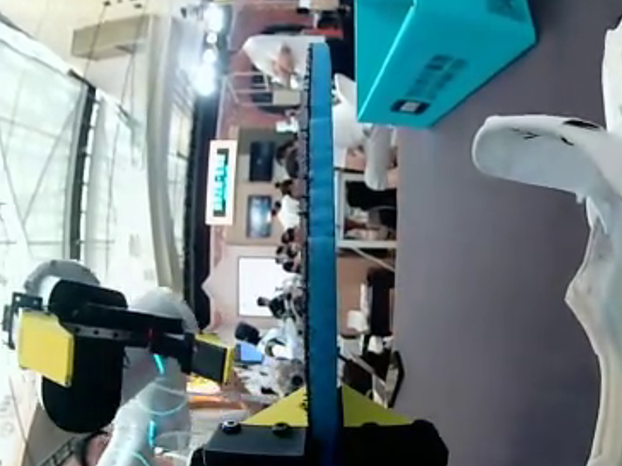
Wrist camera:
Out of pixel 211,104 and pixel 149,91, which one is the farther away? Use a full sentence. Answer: Checking pixel 211,104 against pixel 149,91, the farther from the camera turns out to be pixel 211,104.
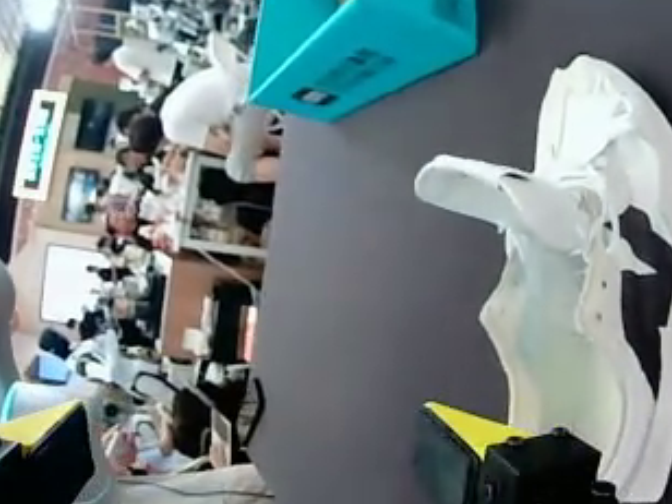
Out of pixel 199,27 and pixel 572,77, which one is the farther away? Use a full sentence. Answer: Checking pixel 199,27 against pixel 572,77, the farther from the camera turns out to be pixel 199,27.
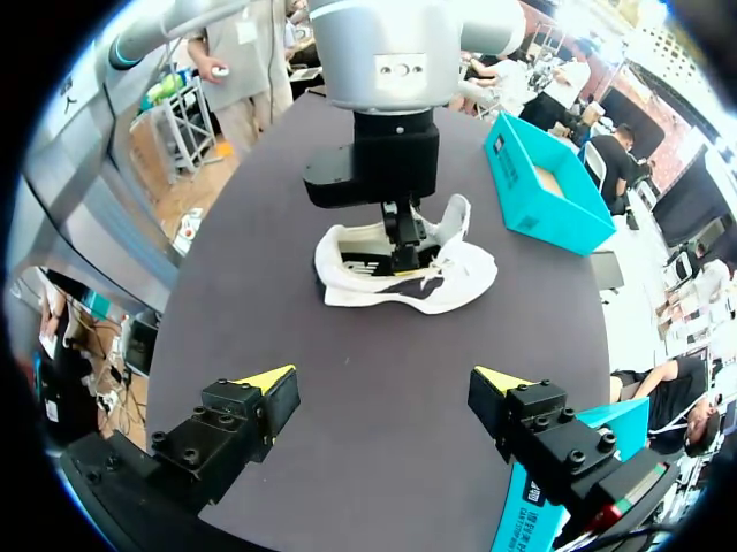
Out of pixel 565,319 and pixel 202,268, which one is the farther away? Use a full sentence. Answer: Checking pixel 565,319 against pixel 202,268, the farther from the camera turns out to be pixel 565,319.
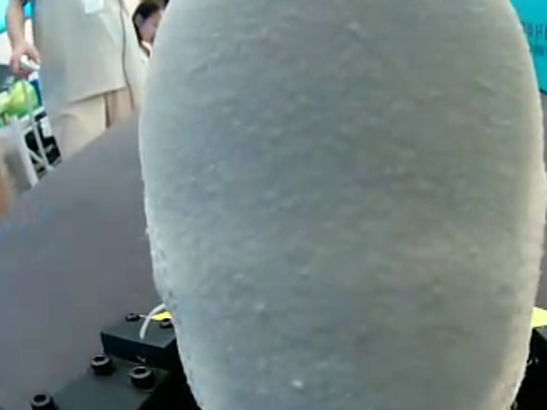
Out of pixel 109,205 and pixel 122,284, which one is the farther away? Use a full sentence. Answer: Checking pixel 109,205 against pixel 122,284, the farther from the camera turns out to be pixel 109,205.
